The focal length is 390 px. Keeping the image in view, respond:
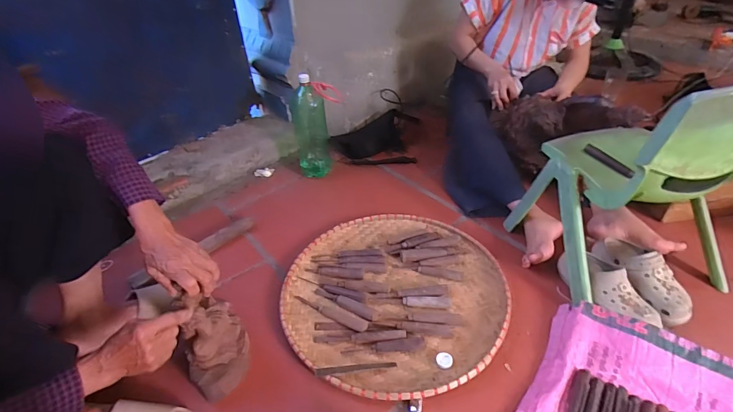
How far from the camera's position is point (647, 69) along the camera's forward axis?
1852 millimetres

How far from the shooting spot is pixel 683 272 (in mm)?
918

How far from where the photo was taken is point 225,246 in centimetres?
111.3

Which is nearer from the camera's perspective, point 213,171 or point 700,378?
point 700,378

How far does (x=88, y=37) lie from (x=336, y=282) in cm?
97.5

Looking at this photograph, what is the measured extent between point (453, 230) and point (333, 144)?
1.829ft

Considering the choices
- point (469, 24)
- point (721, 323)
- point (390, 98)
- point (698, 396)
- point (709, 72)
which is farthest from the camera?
point (709, 72)

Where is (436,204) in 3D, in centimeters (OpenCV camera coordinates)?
(21.2, -0.5, 119.2)

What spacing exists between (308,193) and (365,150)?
0.919 ft

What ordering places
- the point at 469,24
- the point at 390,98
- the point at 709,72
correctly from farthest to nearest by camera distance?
the point at 709,72 > the point at 390,98 > the point at 469,24

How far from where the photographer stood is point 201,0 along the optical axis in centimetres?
139.8

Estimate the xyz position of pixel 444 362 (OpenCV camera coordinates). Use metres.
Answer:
(0.152, 0.306, 0.762)

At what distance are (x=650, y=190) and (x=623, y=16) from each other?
5.166 feet

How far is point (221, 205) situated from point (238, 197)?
5.9cm

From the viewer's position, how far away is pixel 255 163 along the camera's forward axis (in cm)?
136.0

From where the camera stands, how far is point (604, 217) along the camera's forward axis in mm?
994

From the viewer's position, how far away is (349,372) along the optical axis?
2.477 feet

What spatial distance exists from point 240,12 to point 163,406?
124.0 cm

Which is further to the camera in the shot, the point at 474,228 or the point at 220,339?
the point at 474,228

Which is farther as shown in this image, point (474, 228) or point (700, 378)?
point (474, 228)

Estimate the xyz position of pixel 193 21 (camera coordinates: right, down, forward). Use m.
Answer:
(-0.622, -0.662, 1.401)

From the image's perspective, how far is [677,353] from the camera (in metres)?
0.711

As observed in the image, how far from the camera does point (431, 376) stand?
2.446ft
